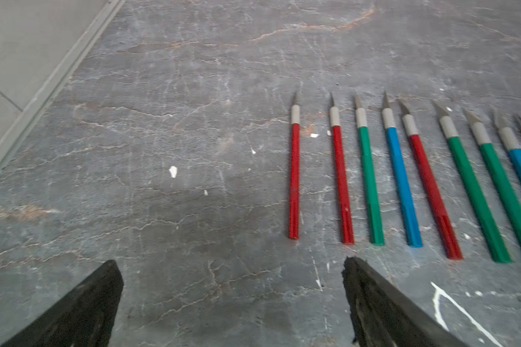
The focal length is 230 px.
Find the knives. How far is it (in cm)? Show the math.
Pixel: (403, 187)
Edges: (385, 95), (415, 247)
Span in pixels = √((415 − 385)² + (247 − 95)²) = 155 px
Actual span ≈ 12.9 cm
Depth = focal length × actual span / span in pixels = 230 × 12.9 / 155 = 19.1 cm
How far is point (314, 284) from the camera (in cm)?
15.1
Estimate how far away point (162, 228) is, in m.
0.17
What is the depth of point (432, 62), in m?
0.25
